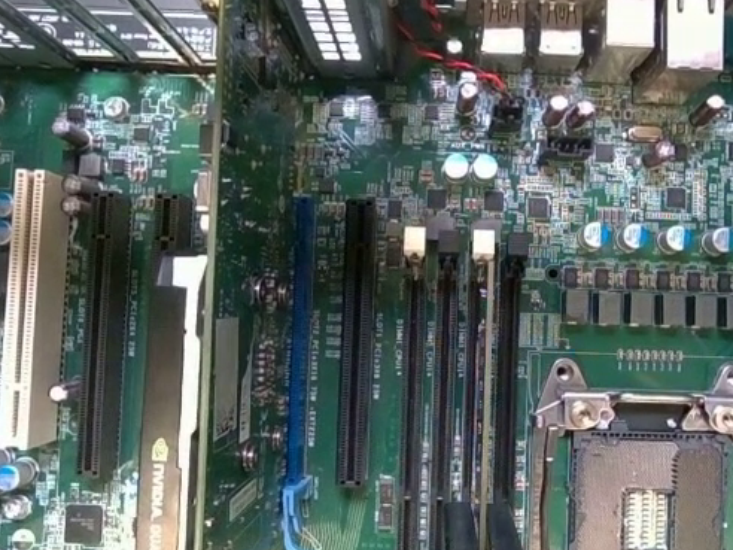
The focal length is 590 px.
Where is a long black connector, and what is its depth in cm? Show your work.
Pixel: (361, 210)
Edges: (352, 486), (362, 199)
Span in the image = sqrt((362 - 352)**2 + (486 - 199)**2) = 287 px
Real span ~ 9.1 cm
Distance from the camera = focal length * real span / span in the image = 590 * 9.1 / 287 = 18.7 cm
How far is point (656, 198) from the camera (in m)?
0.19
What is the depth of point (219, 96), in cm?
12.2
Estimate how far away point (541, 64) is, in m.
0.19
